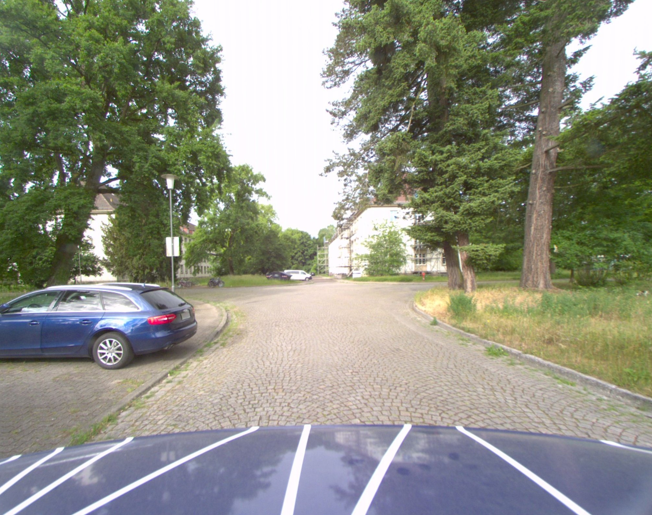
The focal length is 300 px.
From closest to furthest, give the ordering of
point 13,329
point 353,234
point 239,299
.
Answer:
point 13,329 → point 239,299 → point 353,234

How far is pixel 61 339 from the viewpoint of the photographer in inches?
181

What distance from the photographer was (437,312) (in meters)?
10.7

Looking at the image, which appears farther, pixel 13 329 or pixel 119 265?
pixel 119 265

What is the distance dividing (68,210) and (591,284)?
2781 cm

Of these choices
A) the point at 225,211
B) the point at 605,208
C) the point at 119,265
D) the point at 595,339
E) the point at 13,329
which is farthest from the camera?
the point at 225,211

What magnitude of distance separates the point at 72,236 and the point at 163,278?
24.0 m

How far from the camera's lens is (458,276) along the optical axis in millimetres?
15191

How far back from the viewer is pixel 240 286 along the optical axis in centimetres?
3410

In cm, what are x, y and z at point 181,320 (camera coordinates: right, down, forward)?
(-277, 121, 543)

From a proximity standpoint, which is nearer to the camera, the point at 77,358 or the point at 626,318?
the point at 77,358

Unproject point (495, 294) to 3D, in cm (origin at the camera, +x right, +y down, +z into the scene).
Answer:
(702, 155, 1275)

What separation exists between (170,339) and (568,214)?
1898 cm

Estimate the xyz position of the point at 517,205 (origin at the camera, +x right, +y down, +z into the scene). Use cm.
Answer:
(984, -264, 1624)

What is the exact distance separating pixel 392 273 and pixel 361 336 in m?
36.3

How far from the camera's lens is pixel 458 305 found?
27.9ft

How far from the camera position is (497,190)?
12.1 metres

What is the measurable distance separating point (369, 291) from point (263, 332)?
1534 cm

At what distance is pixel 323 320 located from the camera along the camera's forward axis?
10.1 m

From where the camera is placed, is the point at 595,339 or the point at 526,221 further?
the point at 526,221

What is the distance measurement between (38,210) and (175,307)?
17.3 m

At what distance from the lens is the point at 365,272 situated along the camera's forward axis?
4529 cm

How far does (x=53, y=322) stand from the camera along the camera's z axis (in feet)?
15.3
